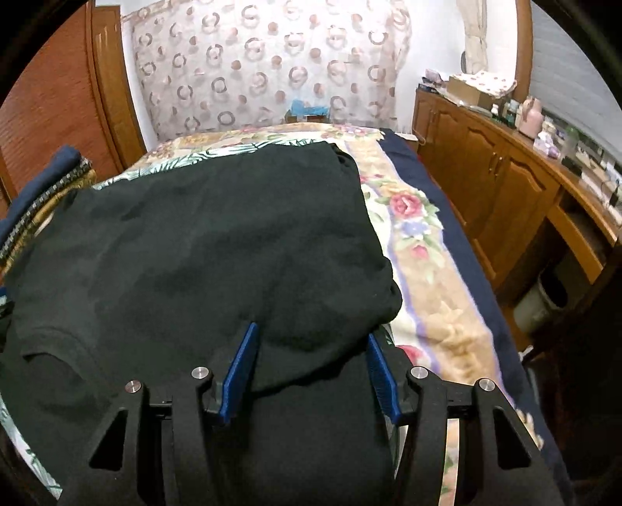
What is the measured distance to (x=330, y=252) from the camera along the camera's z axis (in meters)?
0.14

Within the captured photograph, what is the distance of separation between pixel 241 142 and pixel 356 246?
1268 mm

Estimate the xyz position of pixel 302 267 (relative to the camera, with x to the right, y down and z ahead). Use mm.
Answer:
(-3, 1, 129)

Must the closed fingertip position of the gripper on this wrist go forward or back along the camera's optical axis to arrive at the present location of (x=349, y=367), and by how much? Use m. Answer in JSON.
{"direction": "back", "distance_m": 0.022}

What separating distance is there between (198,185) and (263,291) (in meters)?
0.14

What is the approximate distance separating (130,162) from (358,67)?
176.0 centimetres

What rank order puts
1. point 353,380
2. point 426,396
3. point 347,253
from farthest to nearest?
1. point 347,253
2. point 353,380
3. point 426,396

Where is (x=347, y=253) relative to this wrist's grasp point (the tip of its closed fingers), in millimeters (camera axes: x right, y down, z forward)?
(21, -43, 4)

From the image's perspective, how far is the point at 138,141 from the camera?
1.46 metres

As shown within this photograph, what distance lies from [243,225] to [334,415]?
0.12 m

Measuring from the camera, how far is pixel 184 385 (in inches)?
2.50

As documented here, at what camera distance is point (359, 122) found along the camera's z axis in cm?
170.5

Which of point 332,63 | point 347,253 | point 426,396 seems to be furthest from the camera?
point 332,63

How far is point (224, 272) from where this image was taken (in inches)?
5.20

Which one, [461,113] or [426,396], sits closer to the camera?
[426,396]

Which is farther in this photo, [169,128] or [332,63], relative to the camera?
[169,128]

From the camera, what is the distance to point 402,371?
0.08 metres

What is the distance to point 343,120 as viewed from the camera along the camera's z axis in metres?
1.71

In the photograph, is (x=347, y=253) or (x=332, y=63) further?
(x=332, y=63)

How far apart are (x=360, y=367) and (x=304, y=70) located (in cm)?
203.0

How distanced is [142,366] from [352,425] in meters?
0.11

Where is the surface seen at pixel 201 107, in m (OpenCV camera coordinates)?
(-0.900, -1.351, 1.596)

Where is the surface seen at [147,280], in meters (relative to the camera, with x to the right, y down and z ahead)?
(-0.103, 0.009, 0.131)

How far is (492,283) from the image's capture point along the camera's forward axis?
963 mm

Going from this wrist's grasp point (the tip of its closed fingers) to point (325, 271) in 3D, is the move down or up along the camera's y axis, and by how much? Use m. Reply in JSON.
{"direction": "up", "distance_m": 0.034}

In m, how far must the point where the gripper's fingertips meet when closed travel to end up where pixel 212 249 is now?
0.08

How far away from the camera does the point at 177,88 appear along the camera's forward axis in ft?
4.65
